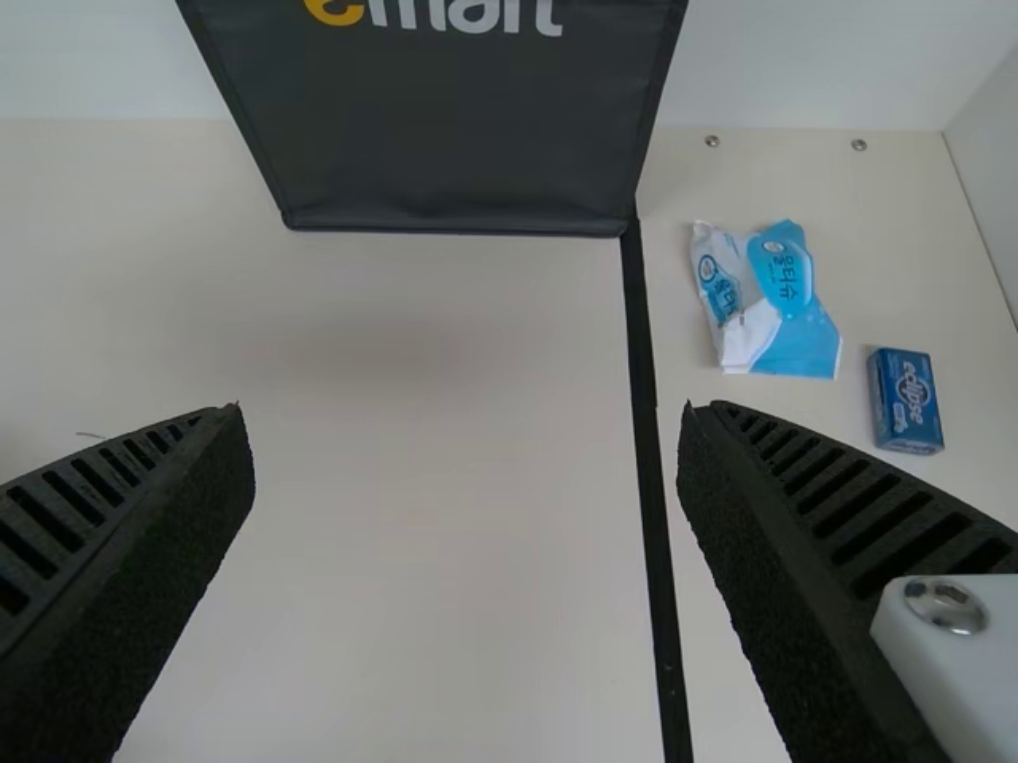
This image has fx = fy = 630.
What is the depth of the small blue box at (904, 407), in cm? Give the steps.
True size ≈ 8.0 cm
Endpoints: (896, 349), (911, 452)
Size in the image = √((911 - 896)² + (452 - 349)²) = 104 px
Distance = focal length · true size / size in the image = 630 · 8.0 / 104 = 48.5 cm
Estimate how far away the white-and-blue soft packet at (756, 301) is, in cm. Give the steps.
True size ≈ 7.9 cm
Endpoints: (708, 315), (813, 286)
Size in the image = √((813 - 708)² + (315 - 286)²) = 109 px
Distance = focal length · true size / size in the image = 630 · 7.9 / 109 = 45.7 cm
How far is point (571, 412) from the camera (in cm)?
46.6
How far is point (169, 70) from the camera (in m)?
0.541
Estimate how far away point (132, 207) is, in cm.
54.0
